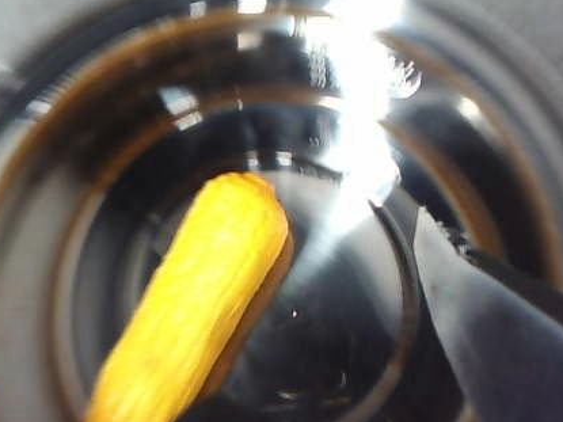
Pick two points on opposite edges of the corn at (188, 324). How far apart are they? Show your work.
True size ≈ 4.6 cm
Edges: (142, 299), (236, 350)
Size in pixels = √((236 - 142)² + (350 - 299)²) = 107 px
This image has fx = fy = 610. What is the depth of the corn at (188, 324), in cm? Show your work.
Distance from the camera = focal length × true size / size in pixels = 610 × 4.6 / 107 = 26.2 cm
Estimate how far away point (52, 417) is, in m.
0.230
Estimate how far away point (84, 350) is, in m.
0.263
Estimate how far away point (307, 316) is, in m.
0.280
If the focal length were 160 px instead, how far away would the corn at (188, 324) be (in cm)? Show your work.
Distance from the camera = focal length × true size / size in pixels = 160 × 4.6 / 107 = 6.9 cm
